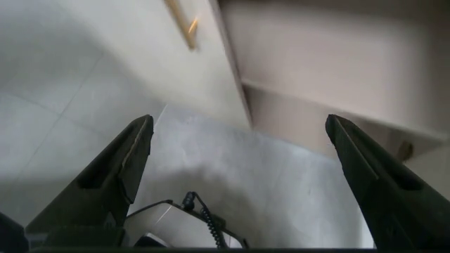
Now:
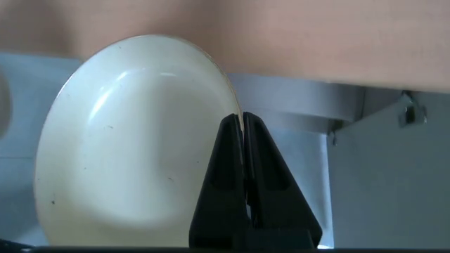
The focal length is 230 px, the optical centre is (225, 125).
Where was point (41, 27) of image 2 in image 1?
out of view
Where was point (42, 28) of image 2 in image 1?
out of view
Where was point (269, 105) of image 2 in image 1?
[330, 100]
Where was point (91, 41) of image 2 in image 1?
out of view
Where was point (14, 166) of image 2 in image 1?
[10, 92]
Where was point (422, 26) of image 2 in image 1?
out of view
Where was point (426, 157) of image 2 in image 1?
out of view
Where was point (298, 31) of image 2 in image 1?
out of view
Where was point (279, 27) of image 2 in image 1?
out of view
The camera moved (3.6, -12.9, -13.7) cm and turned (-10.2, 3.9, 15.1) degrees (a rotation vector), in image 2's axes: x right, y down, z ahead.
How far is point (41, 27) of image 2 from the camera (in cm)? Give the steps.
Match in image 1: out of view, so can't triangulate
Depth by eye: about 31.0 cm
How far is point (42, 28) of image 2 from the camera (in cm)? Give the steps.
Match in image 1: out of view, so can't triangulate
Depth by eye: about 30.9 cm
